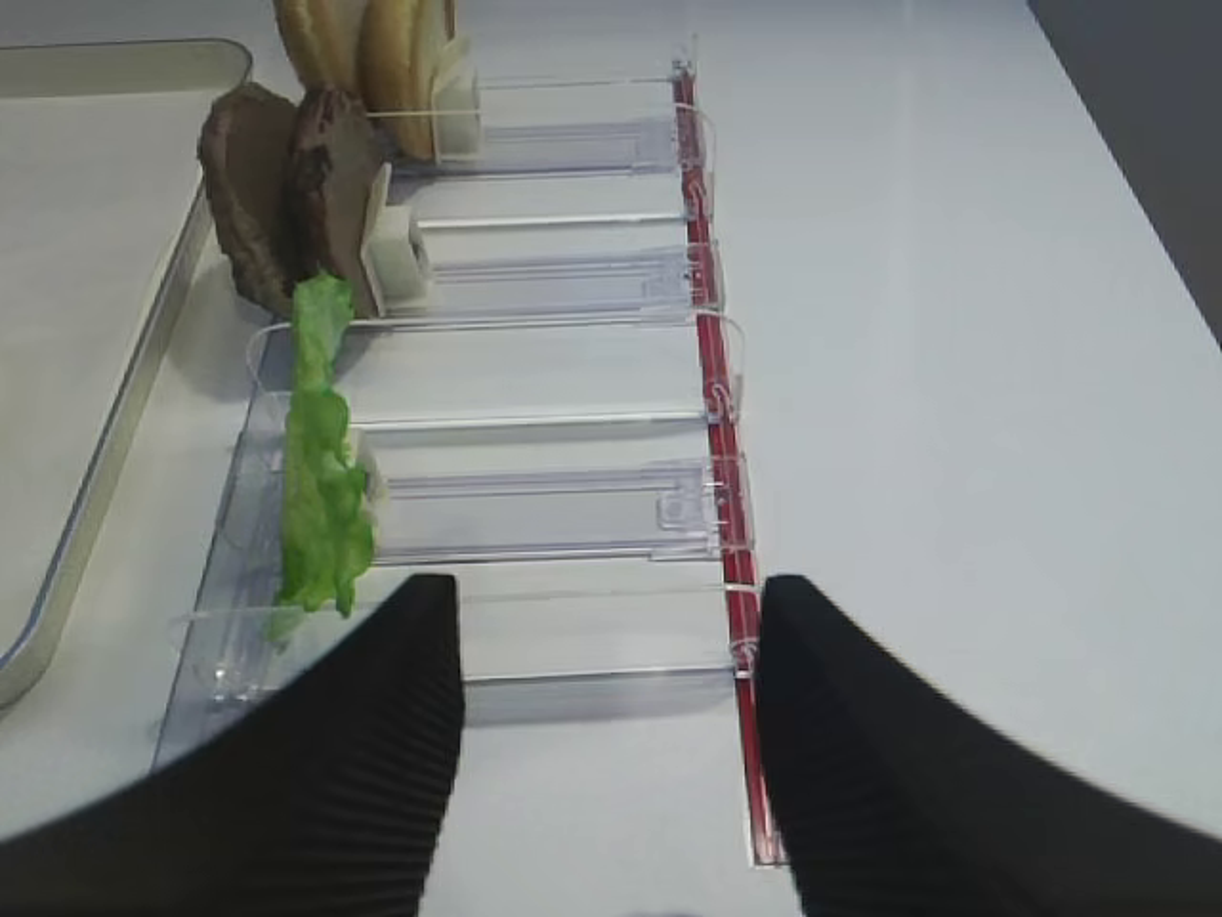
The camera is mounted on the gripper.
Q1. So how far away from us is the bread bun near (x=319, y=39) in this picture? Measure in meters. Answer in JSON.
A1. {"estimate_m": 0.392}

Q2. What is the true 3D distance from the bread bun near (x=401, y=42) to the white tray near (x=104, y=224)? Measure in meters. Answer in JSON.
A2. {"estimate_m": 0.169}

